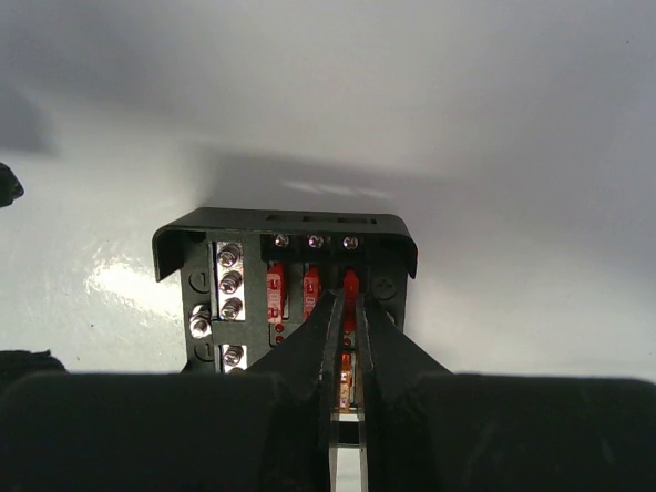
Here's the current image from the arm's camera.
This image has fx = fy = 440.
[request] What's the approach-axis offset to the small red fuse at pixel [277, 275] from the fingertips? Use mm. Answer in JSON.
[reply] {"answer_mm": 6}
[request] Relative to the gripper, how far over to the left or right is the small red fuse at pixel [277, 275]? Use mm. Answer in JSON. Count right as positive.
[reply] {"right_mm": -22}
